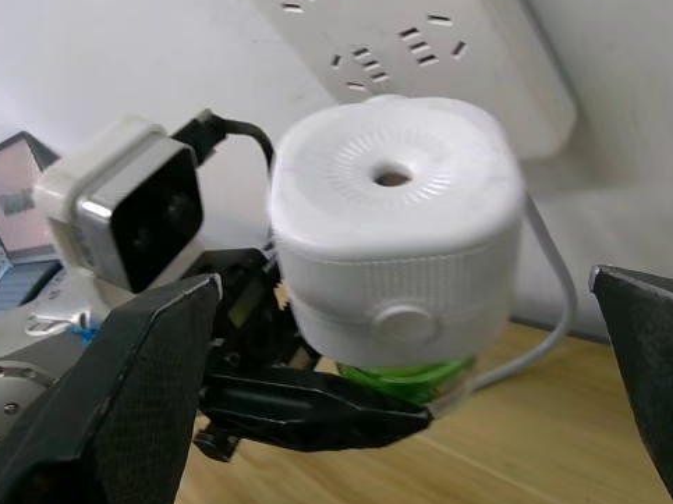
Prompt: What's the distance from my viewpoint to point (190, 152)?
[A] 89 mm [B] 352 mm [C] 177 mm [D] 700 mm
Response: C

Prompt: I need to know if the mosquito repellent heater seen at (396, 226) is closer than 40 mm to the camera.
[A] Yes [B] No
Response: B

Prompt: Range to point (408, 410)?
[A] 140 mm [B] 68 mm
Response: A

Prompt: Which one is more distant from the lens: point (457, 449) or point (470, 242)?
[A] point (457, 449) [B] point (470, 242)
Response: A

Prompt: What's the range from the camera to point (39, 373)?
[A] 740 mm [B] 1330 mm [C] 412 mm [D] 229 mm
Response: D

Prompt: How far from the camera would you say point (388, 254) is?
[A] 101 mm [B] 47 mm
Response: A

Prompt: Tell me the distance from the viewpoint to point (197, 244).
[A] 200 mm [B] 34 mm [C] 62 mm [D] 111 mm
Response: A

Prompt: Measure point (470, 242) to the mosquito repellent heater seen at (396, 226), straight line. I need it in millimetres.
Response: 14 mm

